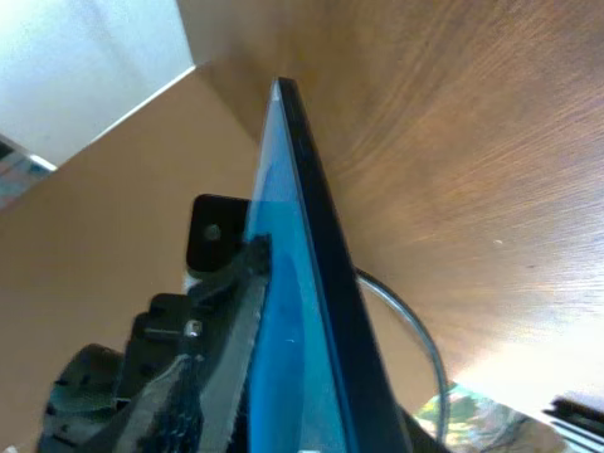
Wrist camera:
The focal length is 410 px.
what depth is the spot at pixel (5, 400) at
Approximately 72.5 cm.
